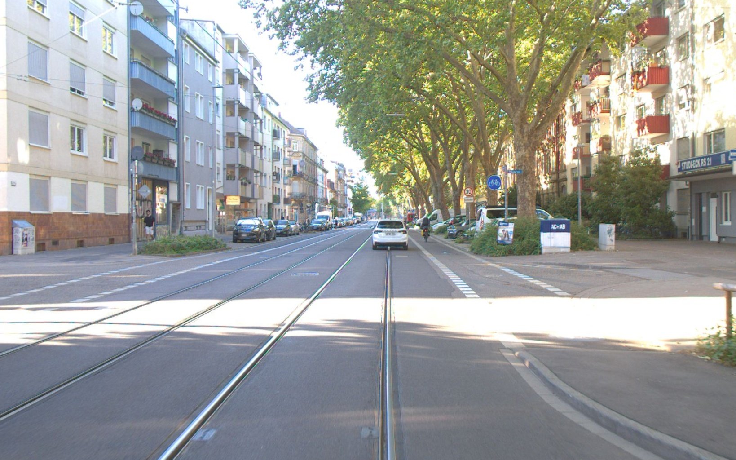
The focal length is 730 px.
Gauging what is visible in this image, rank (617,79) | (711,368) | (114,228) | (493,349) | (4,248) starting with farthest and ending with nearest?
(617,79) > (114,228) > (4,248) > (493,349) > (711,368)

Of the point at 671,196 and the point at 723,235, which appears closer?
the point at 723,235

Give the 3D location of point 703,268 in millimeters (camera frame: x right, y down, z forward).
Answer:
(9608, 1069, 20457)

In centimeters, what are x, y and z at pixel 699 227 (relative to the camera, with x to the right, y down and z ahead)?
(1817, -12, 3909)

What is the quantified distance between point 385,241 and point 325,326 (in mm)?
23348

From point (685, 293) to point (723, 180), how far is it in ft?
81.4

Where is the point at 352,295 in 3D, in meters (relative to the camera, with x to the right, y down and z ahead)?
(-0.31, 1.23, 14.29)

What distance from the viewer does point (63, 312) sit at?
41.7 ft

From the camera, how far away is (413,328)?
33.1 feet

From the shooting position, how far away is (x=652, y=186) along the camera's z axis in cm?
4055

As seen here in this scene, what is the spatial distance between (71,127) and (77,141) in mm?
1130

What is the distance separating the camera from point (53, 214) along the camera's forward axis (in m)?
33.1

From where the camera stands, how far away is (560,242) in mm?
29352

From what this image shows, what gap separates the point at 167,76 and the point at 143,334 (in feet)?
142

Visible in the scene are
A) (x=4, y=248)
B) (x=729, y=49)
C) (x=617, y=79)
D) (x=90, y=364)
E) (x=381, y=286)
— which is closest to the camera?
(x=90, y=364)

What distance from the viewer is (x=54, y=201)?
1310 inches

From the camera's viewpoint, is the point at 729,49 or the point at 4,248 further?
the point at 729,49

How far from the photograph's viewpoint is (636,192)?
4104cm

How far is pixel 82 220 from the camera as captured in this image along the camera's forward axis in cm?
3630

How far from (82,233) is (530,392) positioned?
1318 inches

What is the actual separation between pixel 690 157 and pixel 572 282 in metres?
23.3

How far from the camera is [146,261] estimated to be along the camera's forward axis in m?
27.6

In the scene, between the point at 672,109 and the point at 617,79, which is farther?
the point at 617,79
